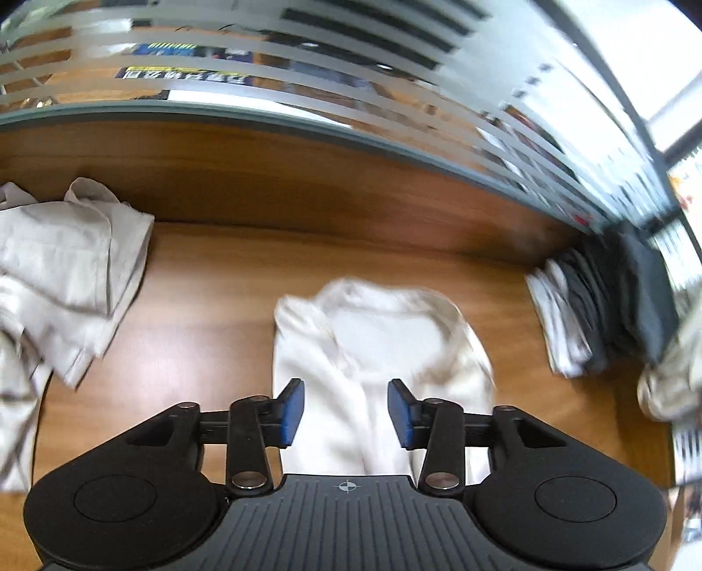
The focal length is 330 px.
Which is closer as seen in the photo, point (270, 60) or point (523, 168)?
point (270, 60)

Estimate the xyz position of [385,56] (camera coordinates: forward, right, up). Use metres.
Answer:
(0.215, 0.030, 0.202)

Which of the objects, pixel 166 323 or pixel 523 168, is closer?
pixel 166 323

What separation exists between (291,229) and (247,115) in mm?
151

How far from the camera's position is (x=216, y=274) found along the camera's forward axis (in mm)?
297

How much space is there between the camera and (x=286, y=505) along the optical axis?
5.2cm

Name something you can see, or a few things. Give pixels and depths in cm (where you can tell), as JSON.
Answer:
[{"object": "striped glass wall", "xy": [306, 88]}, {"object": "blue sign", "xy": [184, 75], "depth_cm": 19.2}]

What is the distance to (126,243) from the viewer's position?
0.245 m

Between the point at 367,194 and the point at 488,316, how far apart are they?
250 millimetres

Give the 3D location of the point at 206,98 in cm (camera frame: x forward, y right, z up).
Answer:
(20.8, -11.3, 16.2)

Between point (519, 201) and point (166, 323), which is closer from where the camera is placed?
point (166, 323)

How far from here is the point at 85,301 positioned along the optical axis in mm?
215

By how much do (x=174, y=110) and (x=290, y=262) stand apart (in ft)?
0.629

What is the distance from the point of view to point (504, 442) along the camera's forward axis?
7.3 cm

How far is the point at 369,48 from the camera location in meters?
0.207

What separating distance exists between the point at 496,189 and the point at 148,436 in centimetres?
40.2

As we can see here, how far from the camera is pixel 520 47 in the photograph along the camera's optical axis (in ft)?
0.652

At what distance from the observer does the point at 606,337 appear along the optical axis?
0.431 m
